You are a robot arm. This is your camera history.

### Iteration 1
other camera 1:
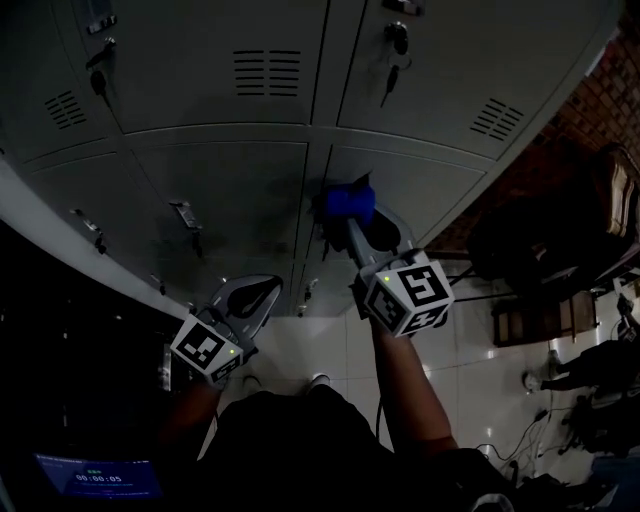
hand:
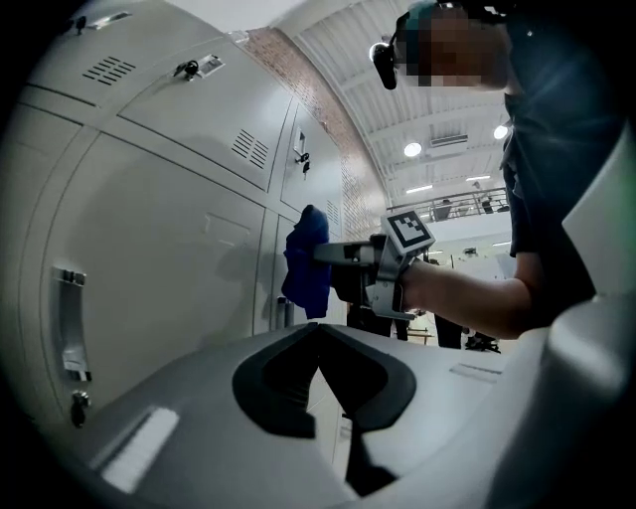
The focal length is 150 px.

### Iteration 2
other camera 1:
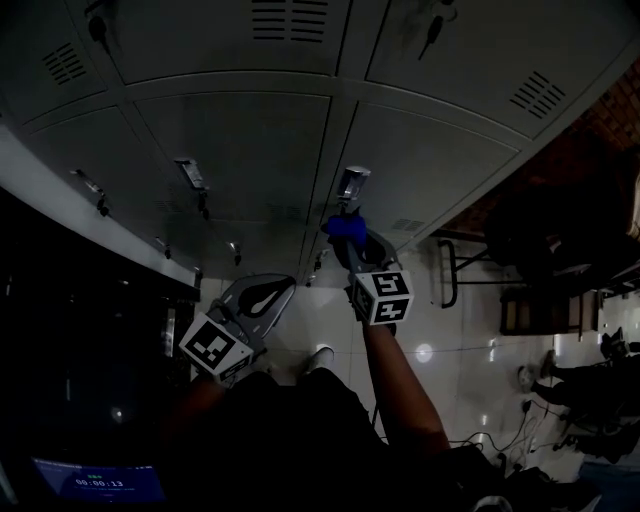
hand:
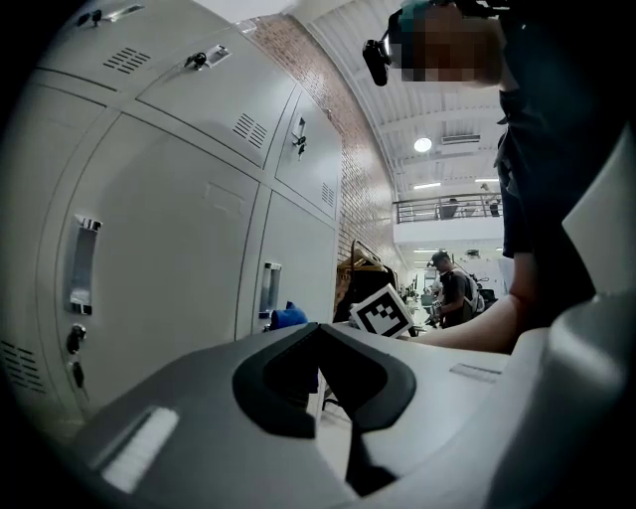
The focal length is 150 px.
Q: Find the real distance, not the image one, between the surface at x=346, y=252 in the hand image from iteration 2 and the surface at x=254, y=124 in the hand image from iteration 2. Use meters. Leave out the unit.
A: 1.43
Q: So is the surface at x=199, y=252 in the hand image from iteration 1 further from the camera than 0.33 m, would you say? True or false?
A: false
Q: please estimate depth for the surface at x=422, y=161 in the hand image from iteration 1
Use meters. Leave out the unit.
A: 3.88
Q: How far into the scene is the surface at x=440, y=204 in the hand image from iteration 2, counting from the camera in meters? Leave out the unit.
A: 3.81
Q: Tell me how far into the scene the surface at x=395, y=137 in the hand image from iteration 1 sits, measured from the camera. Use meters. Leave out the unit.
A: 3.54
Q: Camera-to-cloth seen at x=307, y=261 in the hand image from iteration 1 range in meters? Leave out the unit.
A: 0.23
